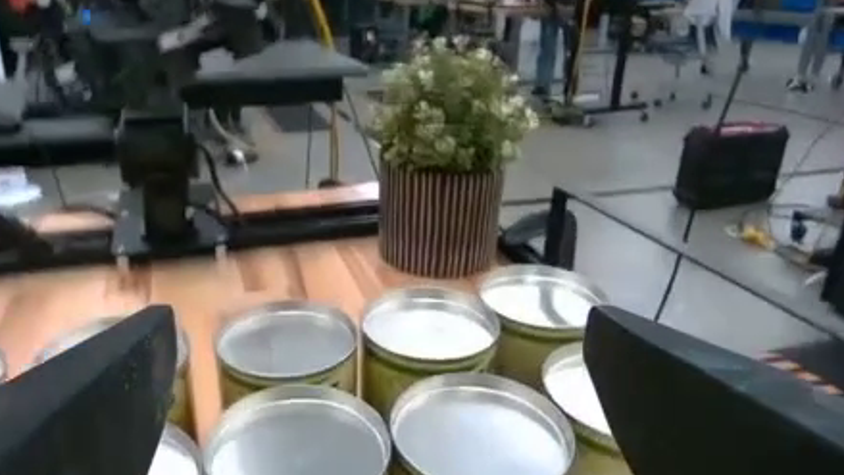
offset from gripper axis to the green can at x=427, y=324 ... 0.036 m right; 0.098 m down
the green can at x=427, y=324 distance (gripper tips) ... 0.201 m
